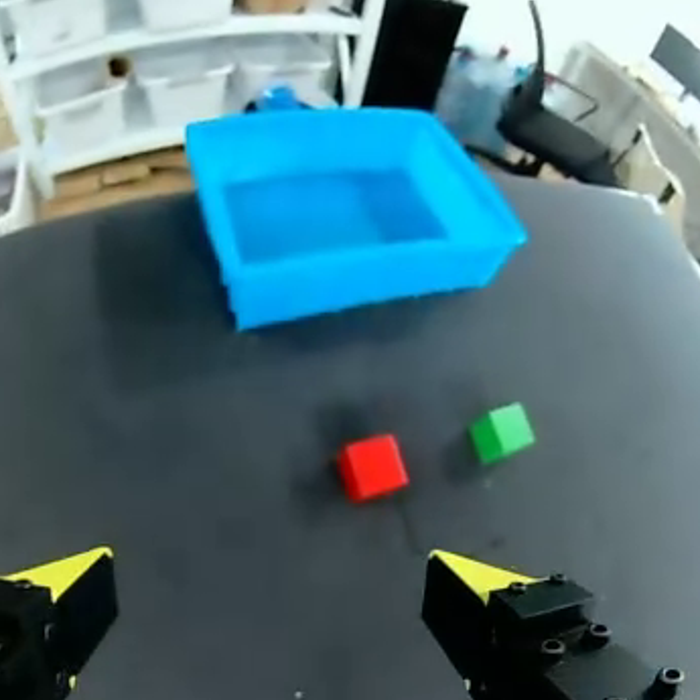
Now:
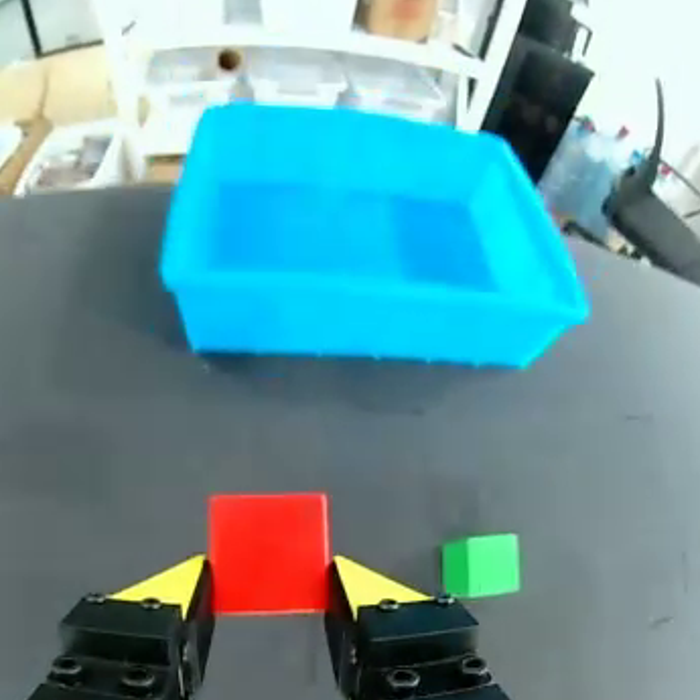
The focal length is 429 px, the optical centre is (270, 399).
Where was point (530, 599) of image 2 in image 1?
[544, 449]
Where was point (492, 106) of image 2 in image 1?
[374, 57]
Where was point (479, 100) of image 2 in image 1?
[362, 54]
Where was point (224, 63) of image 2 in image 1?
[115, 71]
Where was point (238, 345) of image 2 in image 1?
[276, 318]
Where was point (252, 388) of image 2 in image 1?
[297, 349]
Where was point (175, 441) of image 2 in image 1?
[253, 405]
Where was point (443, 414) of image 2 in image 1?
[438, 334]
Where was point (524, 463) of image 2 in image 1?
[505, 356]
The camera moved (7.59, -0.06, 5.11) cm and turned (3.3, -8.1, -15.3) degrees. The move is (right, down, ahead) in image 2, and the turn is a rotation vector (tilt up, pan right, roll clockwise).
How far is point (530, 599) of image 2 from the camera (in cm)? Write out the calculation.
In image 1: (544, 449)
Lens distortion: too large to triangulate
Depth by eye ~ 19.5 cm
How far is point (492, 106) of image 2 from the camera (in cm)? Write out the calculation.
In image 1: (374, 57)
Lens distortion: too large to triangulate
Depth by eye ~ 106.8 cm
